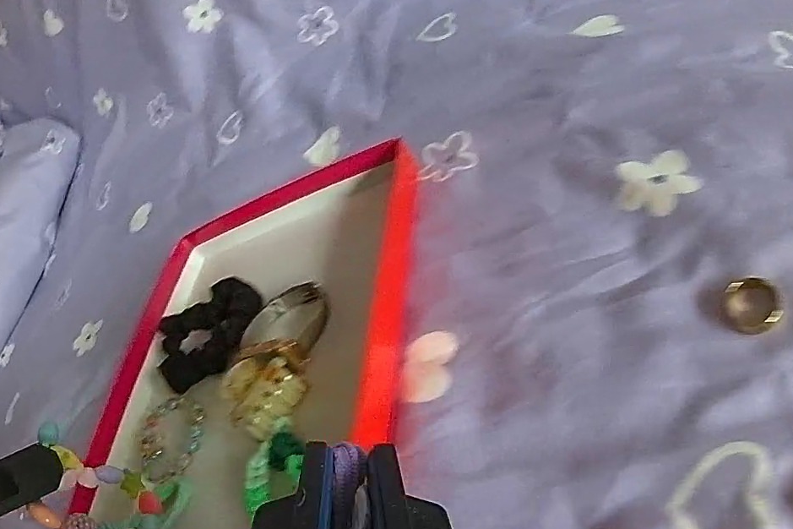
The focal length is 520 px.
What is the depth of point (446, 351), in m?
0.229
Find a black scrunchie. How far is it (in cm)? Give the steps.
Location: (231, 305)
Opposite edges: (159, 368), (261, 299)
Apparent span = sqrt((261 - 159)^2 + (368 - 299)^2) = 123 px
Real span ≈ 8.3 cm
Distance from the camera = focal length * real span / apparent span = 520 * 8.3 / 123 = 35.1 cm
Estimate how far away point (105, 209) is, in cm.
62.3
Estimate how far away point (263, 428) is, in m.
0.250
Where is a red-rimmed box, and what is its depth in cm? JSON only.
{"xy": [339, 226], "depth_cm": 33.7}
